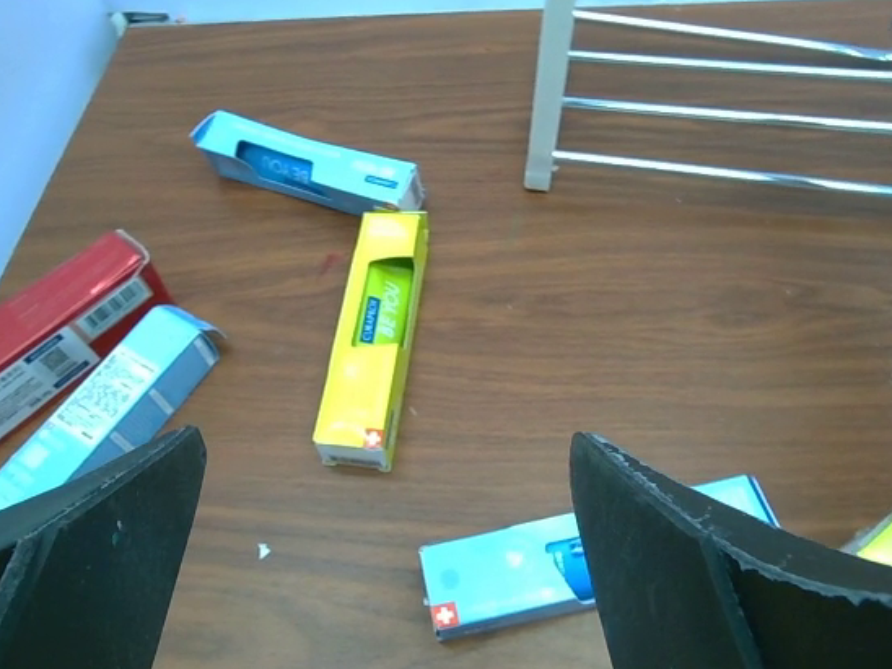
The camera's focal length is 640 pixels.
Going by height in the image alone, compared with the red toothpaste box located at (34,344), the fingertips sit lower.
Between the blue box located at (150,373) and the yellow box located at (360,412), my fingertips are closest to the yellow box.
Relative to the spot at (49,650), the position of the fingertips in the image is higher.
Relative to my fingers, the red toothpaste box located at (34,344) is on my left.
